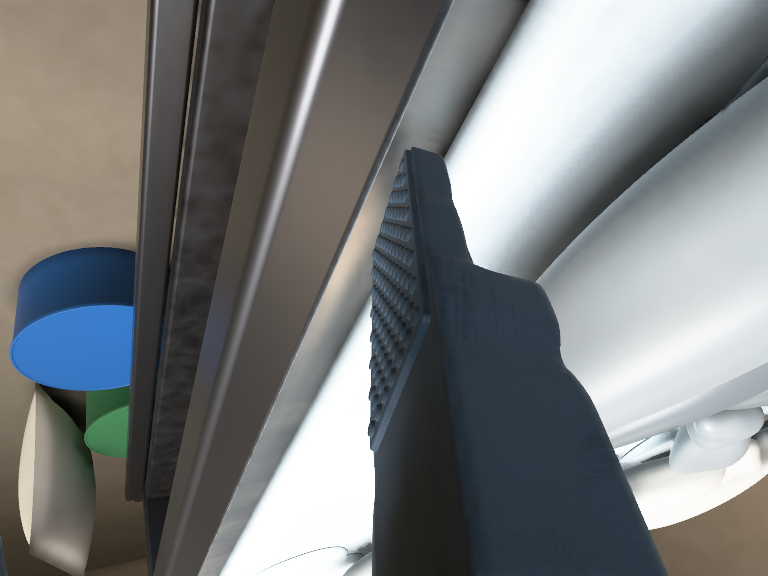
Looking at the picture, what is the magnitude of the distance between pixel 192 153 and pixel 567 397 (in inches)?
35.12

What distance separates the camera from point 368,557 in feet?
2.875

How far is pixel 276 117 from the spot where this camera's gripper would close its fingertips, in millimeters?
80

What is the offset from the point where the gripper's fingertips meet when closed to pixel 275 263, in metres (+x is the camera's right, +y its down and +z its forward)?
(-0.048, 0.011, 0.104)

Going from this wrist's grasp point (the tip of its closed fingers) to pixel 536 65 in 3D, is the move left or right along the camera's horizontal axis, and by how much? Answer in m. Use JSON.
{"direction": "right", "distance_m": 0.061}

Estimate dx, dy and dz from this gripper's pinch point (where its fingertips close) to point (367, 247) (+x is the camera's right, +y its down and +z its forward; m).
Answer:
(-0.010, -0.002, 0.190)

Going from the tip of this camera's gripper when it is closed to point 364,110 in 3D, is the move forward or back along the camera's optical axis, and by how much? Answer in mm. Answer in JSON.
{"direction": "forward", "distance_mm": 52}

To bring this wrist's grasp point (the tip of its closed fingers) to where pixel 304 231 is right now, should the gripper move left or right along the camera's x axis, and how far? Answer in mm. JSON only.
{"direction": "left", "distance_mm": 34}

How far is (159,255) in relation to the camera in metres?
1.097

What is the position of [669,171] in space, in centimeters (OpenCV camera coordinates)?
(11.2, -4.6, 21.9)

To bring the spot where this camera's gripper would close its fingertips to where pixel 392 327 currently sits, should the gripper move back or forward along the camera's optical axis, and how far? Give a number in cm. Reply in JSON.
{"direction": "back", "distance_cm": 4.3}

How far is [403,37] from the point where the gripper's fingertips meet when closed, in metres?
0.067

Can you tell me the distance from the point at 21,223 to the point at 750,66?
1.500 m

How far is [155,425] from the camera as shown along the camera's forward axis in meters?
1.559

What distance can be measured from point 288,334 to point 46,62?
1067mm

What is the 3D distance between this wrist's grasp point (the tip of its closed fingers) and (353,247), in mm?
187

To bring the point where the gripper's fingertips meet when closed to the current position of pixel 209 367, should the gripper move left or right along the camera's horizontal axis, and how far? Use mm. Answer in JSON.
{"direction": "left", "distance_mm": 105}

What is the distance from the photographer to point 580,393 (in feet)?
0.233

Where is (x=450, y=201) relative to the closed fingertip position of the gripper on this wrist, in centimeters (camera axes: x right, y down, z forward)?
(1.3, 0.4, -3.0)

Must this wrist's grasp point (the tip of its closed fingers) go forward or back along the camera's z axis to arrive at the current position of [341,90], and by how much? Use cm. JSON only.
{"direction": "forward", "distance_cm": 4.3}
